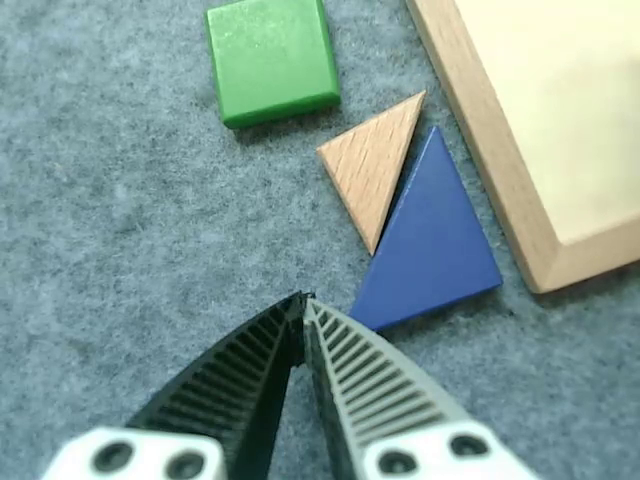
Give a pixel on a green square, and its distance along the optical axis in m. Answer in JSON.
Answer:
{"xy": [272, 59], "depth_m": 0.129}

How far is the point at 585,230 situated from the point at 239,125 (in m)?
0.099

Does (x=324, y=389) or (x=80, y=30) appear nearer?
(x=324, y=389)

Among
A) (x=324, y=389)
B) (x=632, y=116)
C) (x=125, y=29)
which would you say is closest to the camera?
(x=324, y=389)

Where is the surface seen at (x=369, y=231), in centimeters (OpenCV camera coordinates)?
(1.4, -0.3, 12.2)

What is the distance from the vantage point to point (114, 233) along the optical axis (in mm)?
140

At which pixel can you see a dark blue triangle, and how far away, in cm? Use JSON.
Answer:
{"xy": [430, 245], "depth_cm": 12.0}

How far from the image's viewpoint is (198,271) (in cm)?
13.7

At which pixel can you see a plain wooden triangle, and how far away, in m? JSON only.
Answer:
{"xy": [375, 165], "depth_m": 0.124}

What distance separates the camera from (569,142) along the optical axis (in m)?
0.123

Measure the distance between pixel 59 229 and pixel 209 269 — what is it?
0.164 feet

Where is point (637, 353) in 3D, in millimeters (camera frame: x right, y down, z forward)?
(85, 30, 121)

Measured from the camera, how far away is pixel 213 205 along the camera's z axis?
13.8 centimetres

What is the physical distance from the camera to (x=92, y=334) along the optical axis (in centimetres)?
13.9

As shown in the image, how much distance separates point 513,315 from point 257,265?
0.074 meters

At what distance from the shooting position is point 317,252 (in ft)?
0.438

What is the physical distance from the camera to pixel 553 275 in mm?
118

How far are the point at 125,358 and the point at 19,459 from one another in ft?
0.154

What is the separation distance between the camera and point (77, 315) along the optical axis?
14.0 cm

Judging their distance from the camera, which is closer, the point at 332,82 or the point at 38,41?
the point at 332,82
